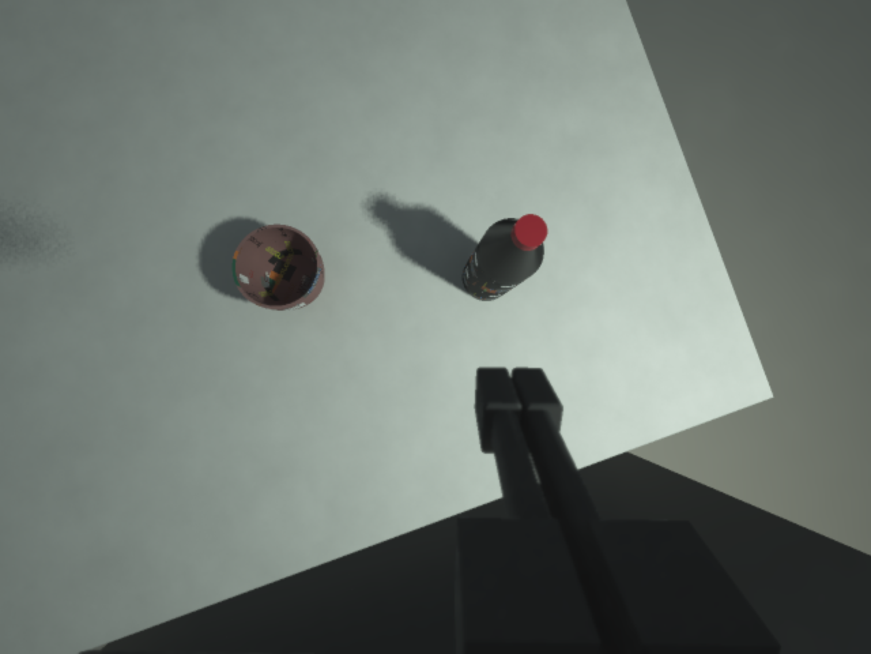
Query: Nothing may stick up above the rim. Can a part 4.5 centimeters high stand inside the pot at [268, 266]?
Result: yes
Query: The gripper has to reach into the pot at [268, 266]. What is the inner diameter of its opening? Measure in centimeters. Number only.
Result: 9.3
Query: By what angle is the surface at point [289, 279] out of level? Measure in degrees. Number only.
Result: 0
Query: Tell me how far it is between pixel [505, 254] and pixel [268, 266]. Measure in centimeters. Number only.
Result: 32.4
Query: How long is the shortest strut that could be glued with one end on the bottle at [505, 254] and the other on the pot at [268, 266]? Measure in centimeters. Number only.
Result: 17.9
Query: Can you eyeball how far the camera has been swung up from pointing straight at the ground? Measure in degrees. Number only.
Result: 6
